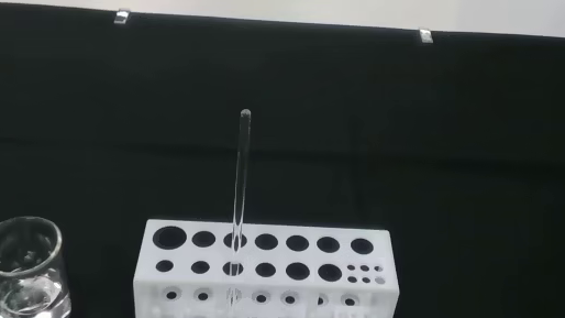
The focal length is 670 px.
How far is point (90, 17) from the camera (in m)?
1.066
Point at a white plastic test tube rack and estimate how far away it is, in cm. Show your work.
Position in the image: (312, 314)
Edges: (135, 296), (395, 304)
Size in the image = sqrt((395 - 135)**2 + (304 - 296)**2) = 260 px
Physical size ~ 22.7 cm
Distance = focal length * physical size / size in the image = 670 * 22.7 / 260 = 58.5 cm
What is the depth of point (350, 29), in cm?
111.5
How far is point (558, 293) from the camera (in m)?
0.712
